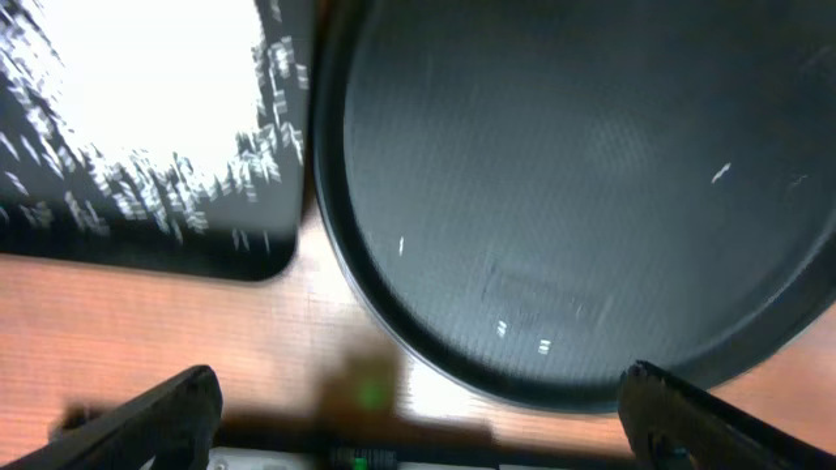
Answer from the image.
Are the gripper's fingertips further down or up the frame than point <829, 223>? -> down
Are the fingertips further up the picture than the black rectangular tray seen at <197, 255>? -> no
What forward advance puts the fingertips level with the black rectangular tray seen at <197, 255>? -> 157 millimetres
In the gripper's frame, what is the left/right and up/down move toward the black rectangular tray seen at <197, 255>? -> 138 millimetres to the left, then 53 millimetres down
